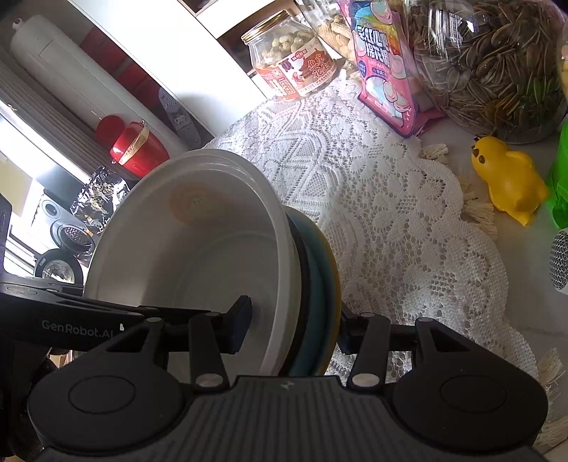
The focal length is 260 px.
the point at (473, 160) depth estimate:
153 millimeters
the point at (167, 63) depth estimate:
1216 millimeters
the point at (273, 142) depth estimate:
361 millimeters
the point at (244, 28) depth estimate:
1285 millimeters
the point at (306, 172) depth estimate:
282 millimeters
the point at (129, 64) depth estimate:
1224 millimeters
